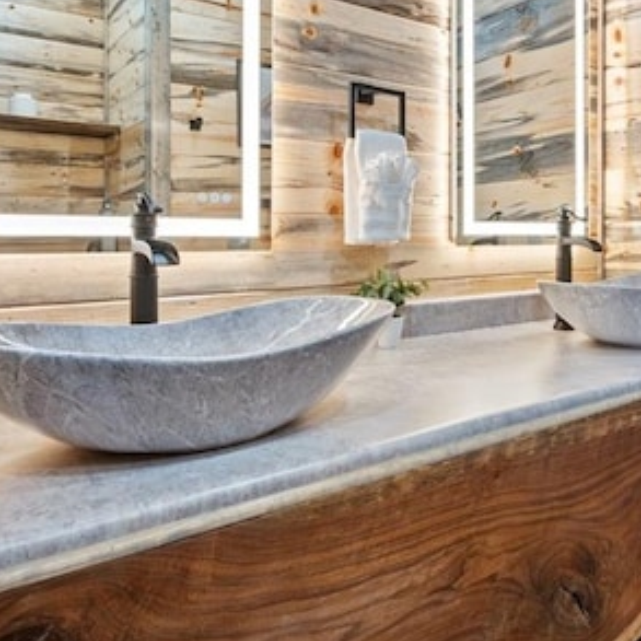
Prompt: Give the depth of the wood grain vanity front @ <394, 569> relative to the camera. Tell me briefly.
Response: Approximately 1.15 metres.

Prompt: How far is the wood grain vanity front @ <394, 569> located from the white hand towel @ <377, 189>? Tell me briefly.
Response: Best guess: 1.11 metres.

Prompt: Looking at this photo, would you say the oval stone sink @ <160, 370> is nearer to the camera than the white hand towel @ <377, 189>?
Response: yes

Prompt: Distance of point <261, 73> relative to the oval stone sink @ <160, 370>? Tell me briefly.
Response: Roughly 1.10 metres.

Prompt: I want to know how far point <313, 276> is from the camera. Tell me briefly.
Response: 2.07 metres.

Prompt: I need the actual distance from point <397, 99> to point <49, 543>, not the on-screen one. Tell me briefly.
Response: Just about 1.59 metres.

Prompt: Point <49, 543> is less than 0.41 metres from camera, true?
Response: no

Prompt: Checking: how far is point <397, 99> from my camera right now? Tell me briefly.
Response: Around 2.26 metres.

